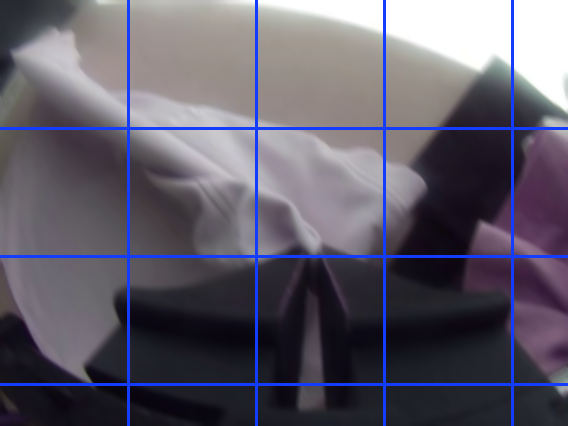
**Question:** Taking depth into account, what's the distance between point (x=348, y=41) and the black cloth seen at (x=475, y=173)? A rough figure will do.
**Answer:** Somewhere around 0.16 m.

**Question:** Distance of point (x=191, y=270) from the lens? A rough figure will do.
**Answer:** 0.19 m, roughly.

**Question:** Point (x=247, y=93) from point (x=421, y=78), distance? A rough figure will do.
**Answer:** Estimated: 0.15 m.

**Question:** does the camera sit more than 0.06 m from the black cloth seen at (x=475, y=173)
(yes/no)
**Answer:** Yes.

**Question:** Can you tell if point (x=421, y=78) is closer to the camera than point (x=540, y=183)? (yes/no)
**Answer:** No.

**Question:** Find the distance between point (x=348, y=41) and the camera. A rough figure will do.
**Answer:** I'd estimate 0.20 m.

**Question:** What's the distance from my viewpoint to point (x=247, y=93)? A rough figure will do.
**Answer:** I'd say 0.21 m.

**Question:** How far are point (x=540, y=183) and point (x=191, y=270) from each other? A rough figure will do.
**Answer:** Roughly 0.22 m.

